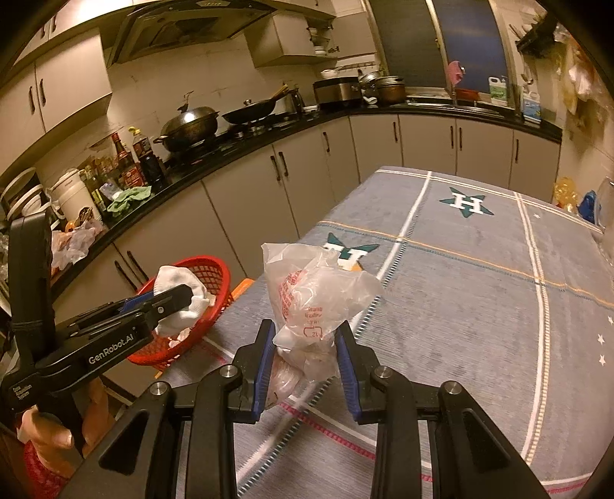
Check whether the surface at <471, 168> lies at a greater depth than the crumpled plastic bag at <317, 303>. Return a boolean. Answer: True
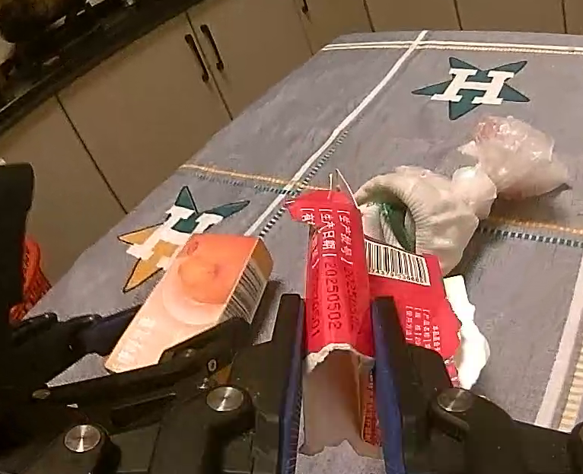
Check whether the red carton at <363, 294> lies at a greater depth than the surface at <435, 466>. Return a boolean. Answer: True
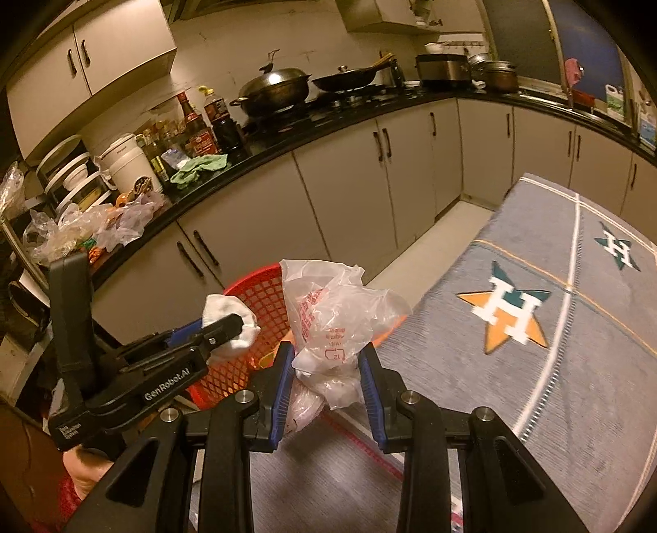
Check whether the surface at <157, 142> lies at a greater depth than the surface at <455, 274>. Return a boolean. Answer: True
